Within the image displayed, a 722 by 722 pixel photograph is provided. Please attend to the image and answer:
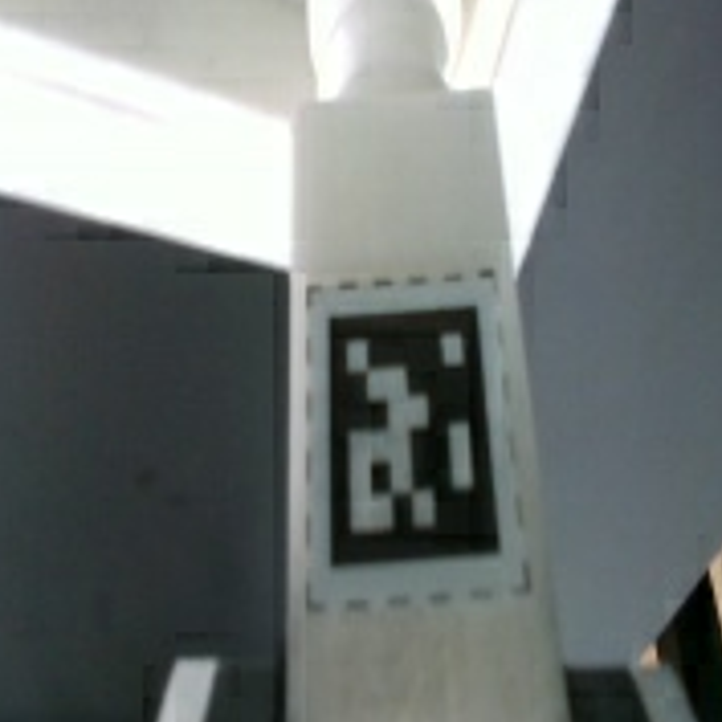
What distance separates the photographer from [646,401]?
0.817 ft

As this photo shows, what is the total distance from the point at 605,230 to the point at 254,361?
121mm

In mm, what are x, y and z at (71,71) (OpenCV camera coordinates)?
(-62, -35, 140)

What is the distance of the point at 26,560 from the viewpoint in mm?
284

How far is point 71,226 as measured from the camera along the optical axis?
19.8 cm

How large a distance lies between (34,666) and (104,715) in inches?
1.73

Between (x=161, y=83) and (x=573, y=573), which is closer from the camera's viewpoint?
(x=161, y=83)

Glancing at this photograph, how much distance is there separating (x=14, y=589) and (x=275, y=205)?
0.680 feet

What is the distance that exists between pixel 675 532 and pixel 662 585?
0.030m

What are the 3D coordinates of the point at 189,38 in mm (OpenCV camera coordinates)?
(-39, -41, 149)

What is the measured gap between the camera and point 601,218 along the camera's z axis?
0.673 ft

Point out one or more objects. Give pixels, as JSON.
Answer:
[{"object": "white leg", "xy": [414, 283]}]

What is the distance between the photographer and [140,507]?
0.880 ft

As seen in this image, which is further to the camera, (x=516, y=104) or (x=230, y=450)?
(x=230, y=450)

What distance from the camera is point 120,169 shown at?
0.149 m

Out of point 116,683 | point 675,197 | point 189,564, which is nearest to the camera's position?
point 675,197

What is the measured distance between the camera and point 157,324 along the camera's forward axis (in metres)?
0.219

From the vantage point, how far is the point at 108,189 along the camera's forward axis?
0.151 metres
